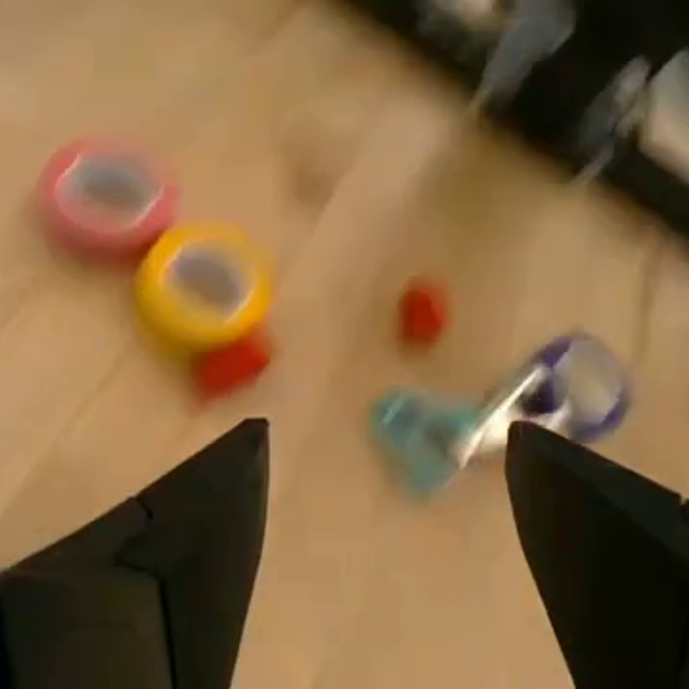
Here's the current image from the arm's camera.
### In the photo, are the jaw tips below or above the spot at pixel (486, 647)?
Above.

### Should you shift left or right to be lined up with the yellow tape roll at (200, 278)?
Left.

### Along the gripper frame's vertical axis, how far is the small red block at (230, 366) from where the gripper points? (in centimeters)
5.5 centimeters down.

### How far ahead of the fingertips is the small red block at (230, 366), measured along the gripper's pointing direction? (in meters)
About 0.168 meters.

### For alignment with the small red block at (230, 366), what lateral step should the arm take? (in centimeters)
5.9 centimeters left.

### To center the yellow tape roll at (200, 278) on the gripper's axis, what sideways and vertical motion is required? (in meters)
0.077 meters left, 0.022 meters down.

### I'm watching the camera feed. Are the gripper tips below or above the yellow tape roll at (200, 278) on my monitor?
Below.

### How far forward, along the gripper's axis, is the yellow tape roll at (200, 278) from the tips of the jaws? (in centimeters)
About 19.9 centimeters.

